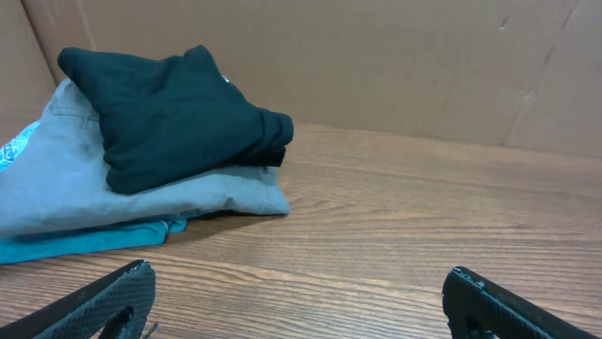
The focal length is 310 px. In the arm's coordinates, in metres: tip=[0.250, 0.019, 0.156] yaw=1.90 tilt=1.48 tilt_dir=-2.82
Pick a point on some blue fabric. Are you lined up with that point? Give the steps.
Blue fabric: at (28, 248)
Going straight down, the gripper lands: below the picture
Gap right in the picture ≈ -0.235 m
Gap up in the picture ≈ 0.133 m
Picture right, in the arm's axes = (cos(yaw), sin(yaw)) = (cos(1.90), sin(1.90)) = (-0.323, 0.946)
Picture up, in the arm's axes = (-sin(yaw), cos(yaw)) = (-0.946, -0.323)
Move = gap right · picture right + gap up · picture up = -0.235 · (-0.323, 0.946) + 0.133 · (-0.946, -0.323) = (-0.050, -0.265) m
New position = tip + move = (0.250, 0.019) + (-0.050, -0.265) = (0.200, -0.246) m
Length of the move = √((-0.050)² + (-0.265)²) = 0.270 m
Lined up (within 0.02 m)? 0.270 ≥ 0.02, so no
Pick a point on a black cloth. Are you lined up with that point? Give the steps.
Black cloth: at (182, 126)
Going straight down, the gripper lands: below the picture
Gap right in the picture ≈ -0.112 m
Gap up in the picture ≈ 0.210 m
Picture right, in the arm's axes = (cos(yaw), sin(yaw)) = (cos(1.90), sin(1.90)) = (-0.323, 0.946)
Picture up, in the arm's axes = (-sin(yaw), cos(yaw)) = (-0.946, -0.323)
Move = gap right · picture right + gap up · picture up = -0.112 · (-0.323, 0.946) + 0.210 · (-0.946, -0.323) = (-0.162, -0.174) m
New position = tip + move = (0.250, 0.019) + (-0.162, -0.174) = (0.088, -0.155) m
Length of the move = √((-0.162)² + (-0.174)²) = 0.238 m
Lined up (within 0.02 m)? 0.238 ≥ 0.02, so no
